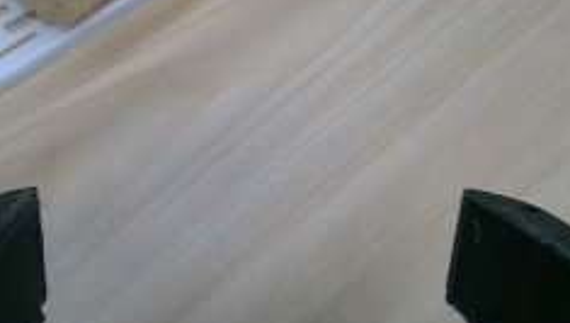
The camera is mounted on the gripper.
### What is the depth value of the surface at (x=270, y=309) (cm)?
13.5 centimetres

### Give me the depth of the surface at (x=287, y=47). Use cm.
18.0 centimetres

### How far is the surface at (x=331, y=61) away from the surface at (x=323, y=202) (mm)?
52 millimetres

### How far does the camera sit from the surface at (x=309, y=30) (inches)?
7.3 inches

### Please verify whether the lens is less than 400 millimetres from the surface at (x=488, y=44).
Yes

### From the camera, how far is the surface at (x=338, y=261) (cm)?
14.4 centimetres

